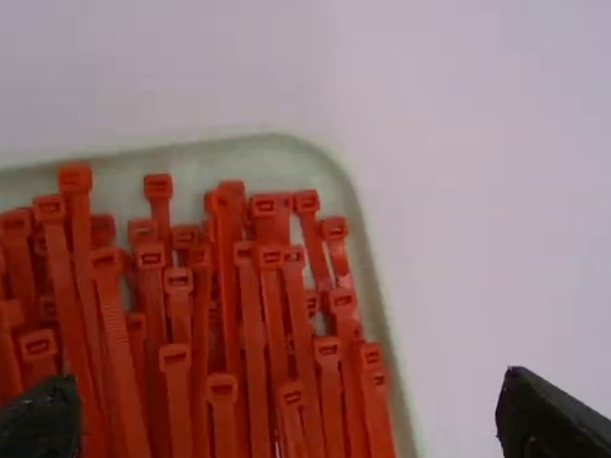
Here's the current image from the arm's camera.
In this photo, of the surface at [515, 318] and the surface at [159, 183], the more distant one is the surface at [515, 318].
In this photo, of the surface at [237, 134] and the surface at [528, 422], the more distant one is the surface at [237, 134].
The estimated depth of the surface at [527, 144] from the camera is twenty-two centimetres.
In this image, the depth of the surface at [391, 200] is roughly twenty centimetres.
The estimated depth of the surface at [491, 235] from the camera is twenty centimetres.
